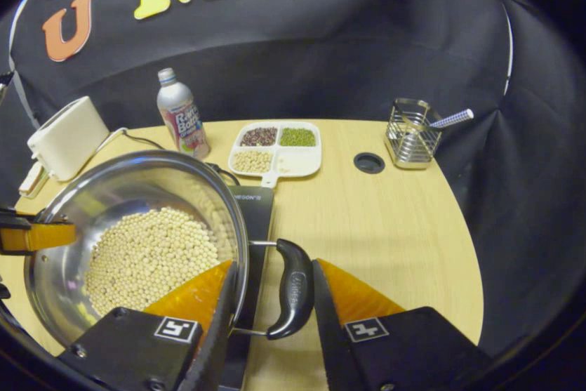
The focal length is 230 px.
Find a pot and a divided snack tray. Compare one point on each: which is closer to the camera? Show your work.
Pot: at (146, 181), depth: about 22.5 cm
Divided snack tray: at (295, 160), depth: about 36.4 cm
Depths: 22.5 < 36.4
Answer: pot
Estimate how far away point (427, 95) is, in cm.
45.0
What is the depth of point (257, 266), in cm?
20.4
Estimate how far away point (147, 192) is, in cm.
23.3
